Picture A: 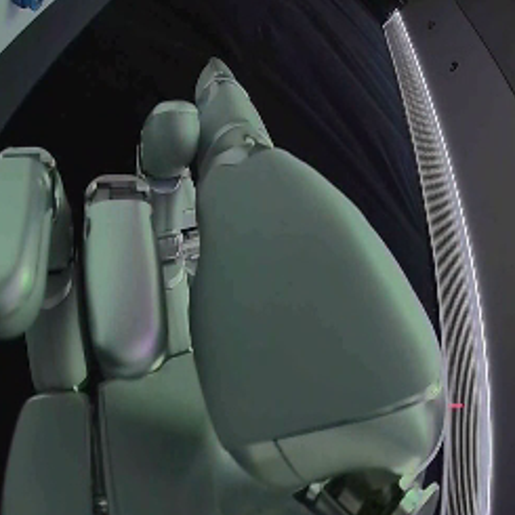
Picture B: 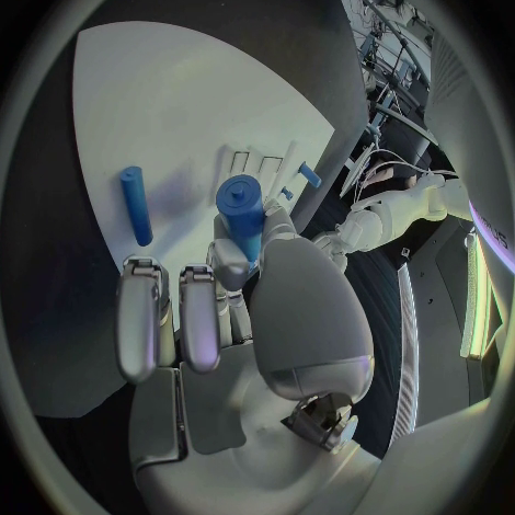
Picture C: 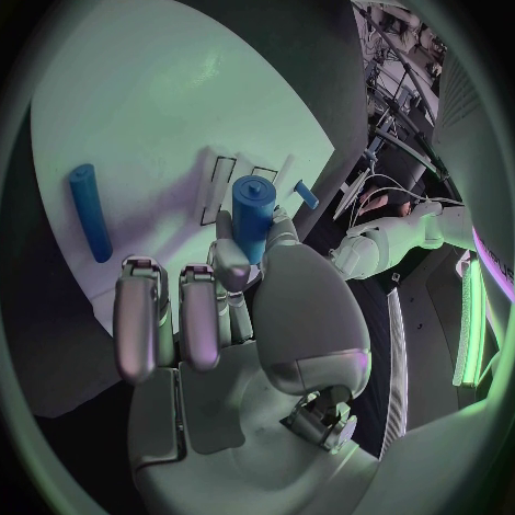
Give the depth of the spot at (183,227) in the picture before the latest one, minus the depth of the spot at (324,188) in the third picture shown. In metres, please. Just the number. -0.24
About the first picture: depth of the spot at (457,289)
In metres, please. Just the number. 1.38
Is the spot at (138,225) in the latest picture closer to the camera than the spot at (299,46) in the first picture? Yes.
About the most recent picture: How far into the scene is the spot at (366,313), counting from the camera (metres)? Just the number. 1.55
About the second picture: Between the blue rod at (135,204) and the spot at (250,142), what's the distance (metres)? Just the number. 0.11
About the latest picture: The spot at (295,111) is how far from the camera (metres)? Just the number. 0.12
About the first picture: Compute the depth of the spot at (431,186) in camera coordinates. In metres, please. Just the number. 1.68
